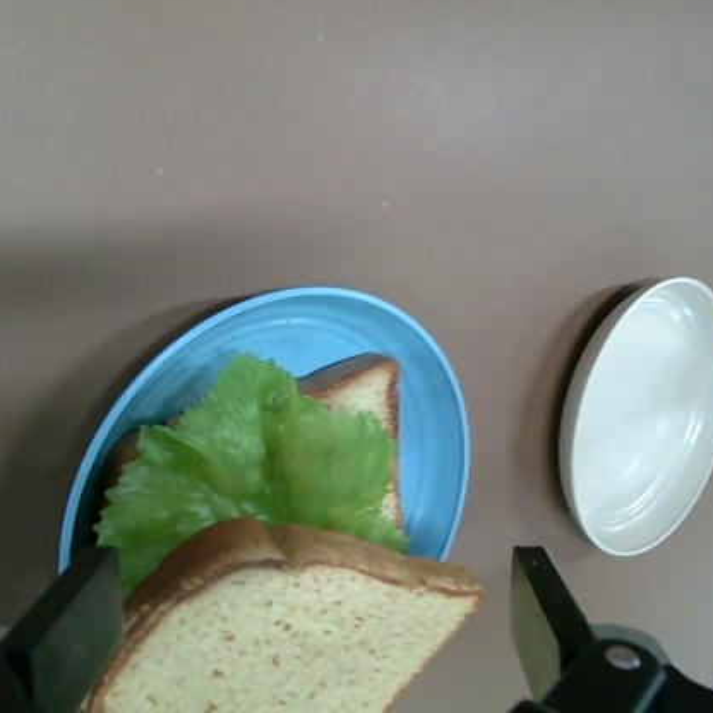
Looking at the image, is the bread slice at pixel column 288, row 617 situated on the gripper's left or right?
Left.

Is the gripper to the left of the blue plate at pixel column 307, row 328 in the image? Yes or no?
No.

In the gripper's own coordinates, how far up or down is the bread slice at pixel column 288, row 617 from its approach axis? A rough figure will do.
57 mm down.

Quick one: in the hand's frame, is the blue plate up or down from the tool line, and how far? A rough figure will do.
41 mm up.

